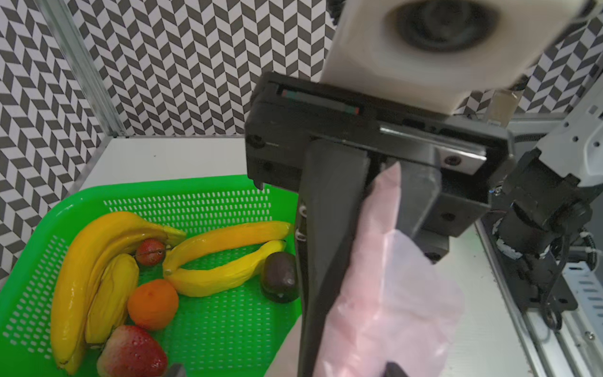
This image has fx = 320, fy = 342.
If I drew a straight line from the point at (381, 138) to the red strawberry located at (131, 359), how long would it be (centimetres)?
35.4 centimeters

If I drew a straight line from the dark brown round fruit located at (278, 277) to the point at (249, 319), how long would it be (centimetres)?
6.5 centimeters

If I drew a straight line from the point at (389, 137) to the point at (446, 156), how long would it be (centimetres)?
2.3 centimeters

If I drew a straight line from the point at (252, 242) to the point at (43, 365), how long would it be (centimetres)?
27.9 centimeters

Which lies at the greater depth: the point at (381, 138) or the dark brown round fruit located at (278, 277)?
I'd go with the dark brown round fruit located at (278, 277).

